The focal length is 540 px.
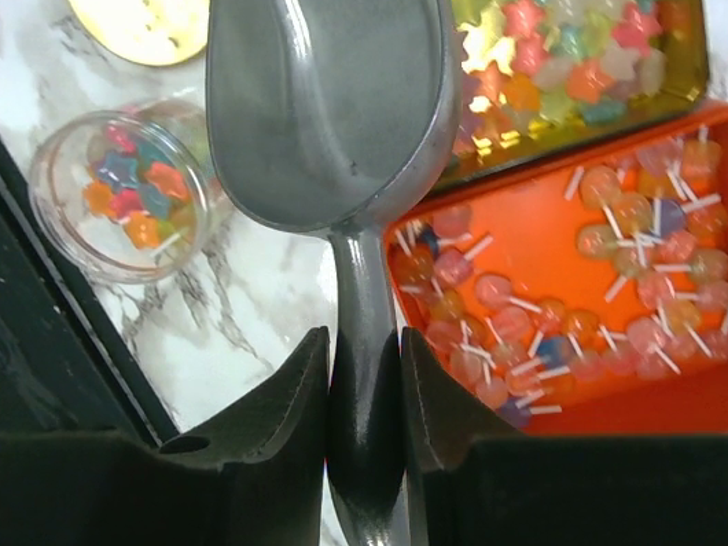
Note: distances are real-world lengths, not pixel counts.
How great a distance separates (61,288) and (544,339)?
312 millimetres

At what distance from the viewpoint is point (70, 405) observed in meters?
0.40

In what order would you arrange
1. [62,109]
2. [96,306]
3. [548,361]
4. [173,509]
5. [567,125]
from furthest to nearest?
[96,306] > [548,361] > [62,109] > [567,125] > [173,509]

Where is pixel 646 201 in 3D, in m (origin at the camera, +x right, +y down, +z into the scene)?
(0.155, -0.039, 0.287)

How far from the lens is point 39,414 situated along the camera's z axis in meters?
0.40

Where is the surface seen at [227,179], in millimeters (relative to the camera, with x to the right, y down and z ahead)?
(-40, -27, 159)

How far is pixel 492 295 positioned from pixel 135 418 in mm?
271

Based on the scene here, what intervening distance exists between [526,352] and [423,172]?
236 mm

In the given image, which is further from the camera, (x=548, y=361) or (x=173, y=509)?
(x=548, y=361)

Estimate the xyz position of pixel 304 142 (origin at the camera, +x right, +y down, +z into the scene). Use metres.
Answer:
(-0.018, -0.040, 0.165)

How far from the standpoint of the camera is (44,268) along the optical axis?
0.35 metres

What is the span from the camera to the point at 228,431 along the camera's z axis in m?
0.08

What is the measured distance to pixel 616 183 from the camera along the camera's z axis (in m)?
0.28

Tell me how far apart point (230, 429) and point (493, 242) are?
0.26m

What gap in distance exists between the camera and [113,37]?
273 mm

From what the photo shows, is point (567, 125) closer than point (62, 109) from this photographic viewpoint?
Yes

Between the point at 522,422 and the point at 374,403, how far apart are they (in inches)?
11.50

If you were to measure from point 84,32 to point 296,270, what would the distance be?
169 mm

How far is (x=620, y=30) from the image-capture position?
249mm

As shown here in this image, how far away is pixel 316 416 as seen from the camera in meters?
0.09

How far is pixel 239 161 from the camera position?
0.532 ft

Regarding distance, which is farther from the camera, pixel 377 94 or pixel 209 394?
pixel 209 394

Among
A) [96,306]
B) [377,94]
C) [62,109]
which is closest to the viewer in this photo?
[377,94]
